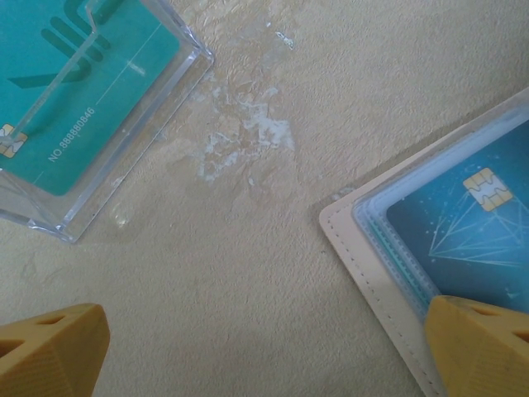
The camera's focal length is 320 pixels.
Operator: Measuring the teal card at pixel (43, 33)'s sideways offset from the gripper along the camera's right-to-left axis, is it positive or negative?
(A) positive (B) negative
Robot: (A) positive
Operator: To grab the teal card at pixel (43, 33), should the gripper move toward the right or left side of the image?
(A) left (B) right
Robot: (A) left
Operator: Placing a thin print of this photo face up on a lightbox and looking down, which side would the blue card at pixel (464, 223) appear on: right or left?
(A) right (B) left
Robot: (A) right
